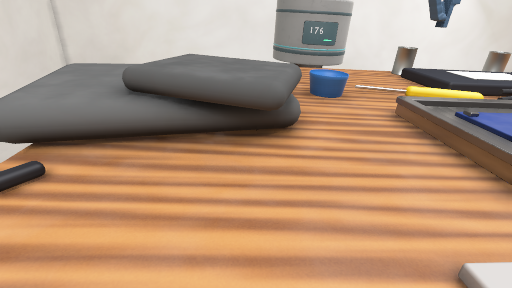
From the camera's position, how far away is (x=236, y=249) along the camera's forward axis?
195mm

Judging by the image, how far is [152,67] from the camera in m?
0.339

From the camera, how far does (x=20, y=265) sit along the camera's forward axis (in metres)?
0.174

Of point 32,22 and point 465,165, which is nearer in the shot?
point 465,165

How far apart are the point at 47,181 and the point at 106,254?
129 mm

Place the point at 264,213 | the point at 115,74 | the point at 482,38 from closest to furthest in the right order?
the point at 264,213
the point at 115,74
the point at 482,38

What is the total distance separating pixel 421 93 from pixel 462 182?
1.251 ft

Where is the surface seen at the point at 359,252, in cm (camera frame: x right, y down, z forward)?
(7.8, 8.2, 19.9)

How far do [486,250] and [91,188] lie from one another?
343mm

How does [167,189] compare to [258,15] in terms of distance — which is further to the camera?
[258,15]

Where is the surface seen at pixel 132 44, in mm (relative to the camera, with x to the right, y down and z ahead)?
(-936, -754, 2007)

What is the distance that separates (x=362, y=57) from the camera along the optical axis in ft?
7.096

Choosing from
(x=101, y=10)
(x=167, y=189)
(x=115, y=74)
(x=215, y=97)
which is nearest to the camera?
(x=167, y=189)

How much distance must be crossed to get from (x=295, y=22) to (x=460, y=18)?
5.923 ft

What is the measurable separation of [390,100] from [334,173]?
1.298 ft

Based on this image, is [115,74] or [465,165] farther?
[115,74]

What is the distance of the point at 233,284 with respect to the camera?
0.170 metres

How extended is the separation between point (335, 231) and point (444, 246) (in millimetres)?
84

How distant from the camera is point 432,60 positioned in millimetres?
2212

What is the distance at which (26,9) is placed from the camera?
164.3cm

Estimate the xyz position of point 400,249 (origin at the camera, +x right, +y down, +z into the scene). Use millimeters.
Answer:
(111, 81, 204)

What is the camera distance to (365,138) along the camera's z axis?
0.397 meters

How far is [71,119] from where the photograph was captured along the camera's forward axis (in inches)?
12.23
